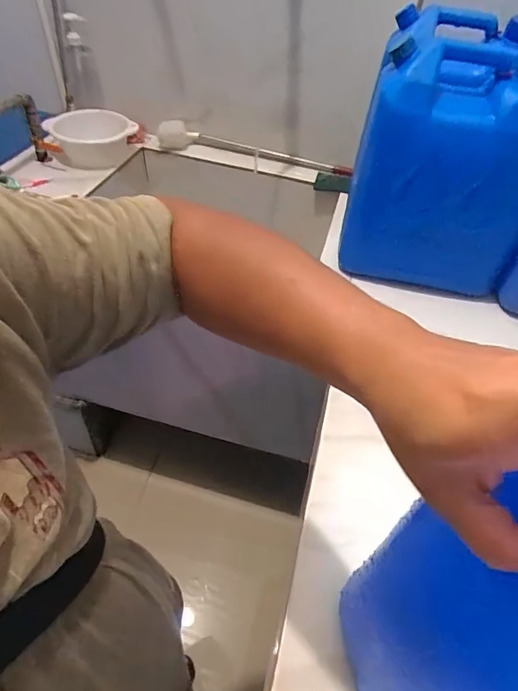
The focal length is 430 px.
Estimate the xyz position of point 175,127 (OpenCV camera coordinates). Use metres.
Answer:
(-0.248, -0.651, 1.288)

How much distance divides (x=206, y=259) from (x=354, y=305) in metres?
0.117

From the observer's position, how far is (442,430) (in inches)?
7.27

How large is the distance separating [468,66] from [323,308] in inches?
25.99

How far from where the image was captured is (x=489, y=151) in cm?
69.6

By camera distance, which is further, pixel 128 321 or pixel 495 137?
pixel 495 137

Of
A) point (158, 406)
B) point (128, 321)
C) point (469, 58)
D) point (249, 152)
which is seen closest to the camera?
point (128, 321)

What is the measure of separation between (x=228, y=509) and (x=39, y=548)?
4.086 ft

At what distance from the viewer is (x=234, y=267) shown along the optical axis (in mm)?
312

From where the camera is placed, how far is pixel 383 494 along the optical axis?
23.28 inches

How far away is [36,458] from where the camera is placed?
10.59 inches

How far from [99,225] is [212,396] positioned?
2.634 ft

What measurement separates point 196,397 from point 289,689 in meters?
0.695

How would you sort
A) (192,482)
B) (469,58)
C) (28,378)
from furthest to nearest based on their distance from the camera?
(192,482) → (469,58) → (28,378)

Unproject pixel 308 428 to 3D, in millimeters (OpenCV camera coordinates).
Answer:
(120, 203, 1058)

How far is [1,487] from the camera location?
0.827ft

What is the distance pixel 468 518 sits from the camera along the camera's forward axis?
19.0 centimetres

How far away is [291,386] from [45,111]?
109.6 centimetres

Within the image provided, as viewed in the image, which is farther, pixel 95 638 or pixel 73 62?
pixel 73 62

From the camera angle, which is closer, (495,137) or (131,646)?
(131,646)

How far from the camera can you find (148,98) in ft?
4.187

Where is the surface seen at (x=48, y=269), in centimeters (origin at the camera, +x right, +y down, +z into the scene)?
(-12.7, -4.6, 26.2)

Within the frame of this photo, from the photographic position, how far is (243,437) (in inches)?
45.52
